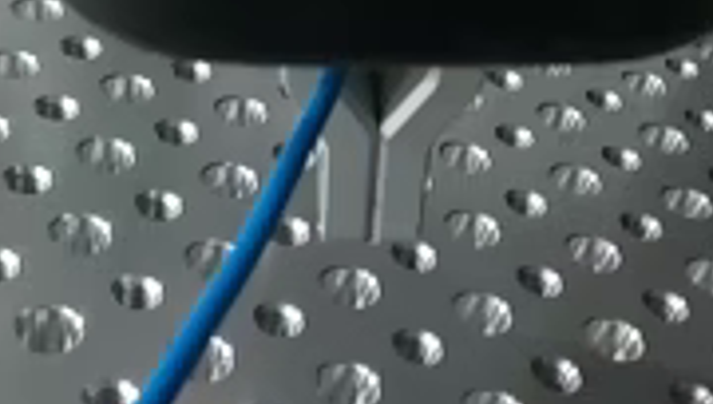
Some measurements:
The z-distance from the camera to the point at 132,93 is 0.206 m.
The point at 303,303 lies at roughly 0.171 m from the camera.
Taking depth into account, the point at 132,93 and the point at 314,330 are 0.063 m apart.
Of the two, the point at 259,89 and the point at 239,350, the one nearest the camera is the point at 239,350.
The segment joining the point at 259,89 and the point at 239,350 has a length of 0.065 m.
